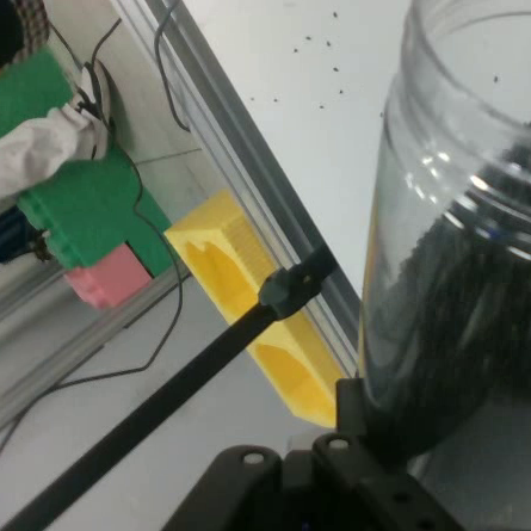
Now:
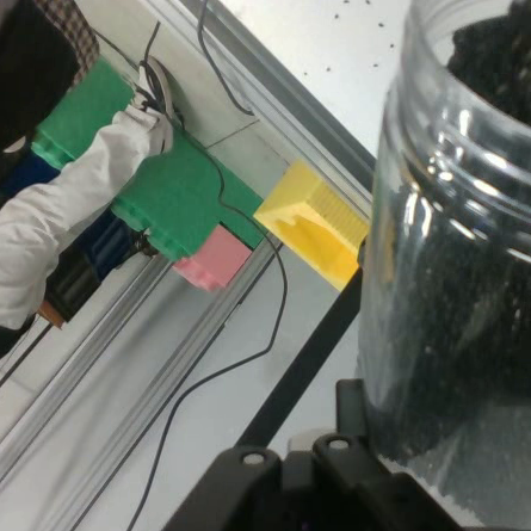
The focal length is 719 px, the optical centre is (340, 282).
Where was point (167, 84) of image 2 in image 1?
[108, 92]
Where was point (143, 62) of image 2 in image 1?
[89, 64]
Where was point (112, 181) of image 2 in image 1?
[25, 172]
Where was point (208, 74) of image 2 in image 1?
[153, 93]
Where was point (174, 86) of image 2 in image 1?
[115, 96]
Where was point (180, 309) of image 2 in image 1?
[61, 320]
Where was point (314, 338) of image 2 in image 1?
[196, 361]
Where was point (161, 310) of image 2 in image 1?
[40, 317]
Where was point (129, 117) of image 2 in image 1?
[62, 114]
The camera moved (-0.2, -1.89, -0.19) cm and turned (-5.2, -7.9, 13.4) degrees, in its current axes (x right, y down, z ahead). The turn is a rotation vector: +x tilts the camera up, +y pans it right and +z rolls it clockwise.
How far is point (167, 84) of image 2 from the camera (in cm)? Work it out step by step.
Match in image 1: (108, 92)
Lens distortion: small
Without the rotation = (108, 92) rotated by (5.2, 7.9, -13.4) degrees = (164, 77)
Disparity in y = 77 − 84 = -7 px, too small to triangulate
Estimated depth ≈ 177.0 cm
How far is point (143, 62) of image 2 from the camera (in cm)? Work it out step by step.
Match in image 1: (89, 64)
Lens distortion: small
Without the rotation = (89, 64) rotated by (5.2, 7.9, -13.4) degrees = (140, 55)
Disparity in y = 55 − 62 = -7 px, too small to triangulate
Estimated depth ≈ 173.0 cm
